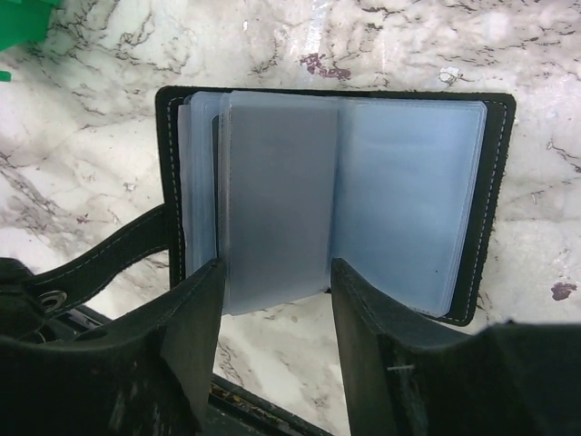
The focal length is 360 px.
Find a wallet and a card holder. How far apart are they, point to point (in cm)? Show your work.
Wallet: at (285, 182), depth ~ 14.8 cm
Card holder: at (497, 106), depth ~ 13.9 cm
Offset across the image ~ 8.9 cm
Depth offset = 14.8 - 13.9 = 0.9 cm
Total distance = sqrt(offset across the image**2 + depth offset**2) = sqrt(8.9**2 + 0.9**2) = 8.9 cm
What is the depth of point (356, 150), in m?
0.163
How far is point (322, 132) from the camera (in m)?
0.155
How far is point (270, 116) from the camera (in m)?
0.137
